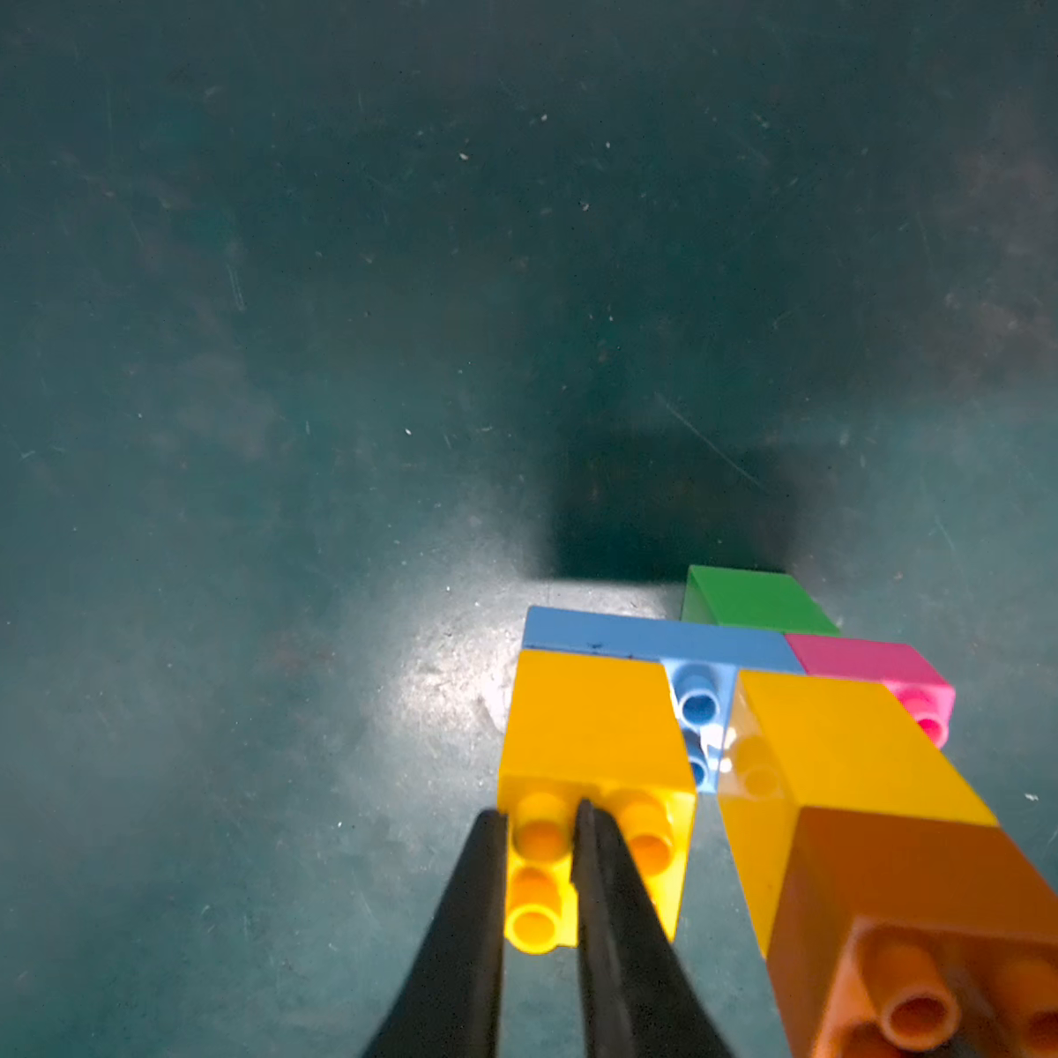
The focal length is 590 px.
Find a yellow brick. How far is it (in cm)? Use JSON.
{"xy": [592, 721], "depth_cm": 10.3}
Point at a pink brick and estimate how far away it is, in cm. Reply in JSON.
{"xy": [838, 659], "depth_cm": 12.7}
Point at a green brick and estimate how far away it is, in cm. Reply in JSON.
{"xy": [726, 597], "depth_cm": 15.4}
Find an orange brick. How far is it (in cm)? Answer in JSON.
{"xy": [927, 938], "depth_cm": 7.2}
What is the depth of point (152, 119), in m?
0.152
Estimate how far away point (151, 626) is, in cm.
18.8
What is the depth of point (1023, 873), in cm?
7.9
